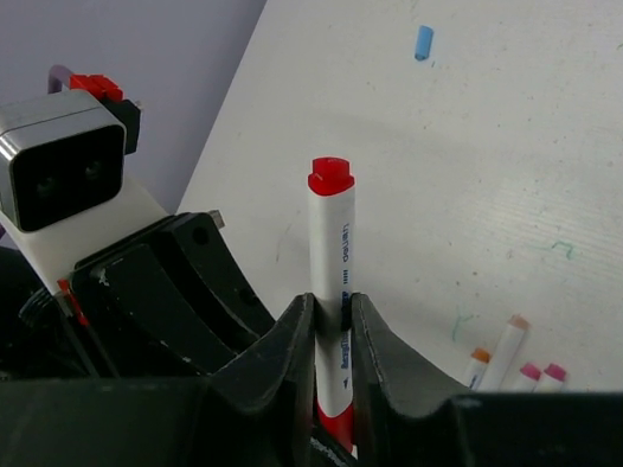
1. Pick the nearer of the red cap at pixel 331,178 and the pink cap at pixel 528,370.
The red cap
2. Looking at the red cap at pixel 331,178, how wide is it (mm)?
11 mm
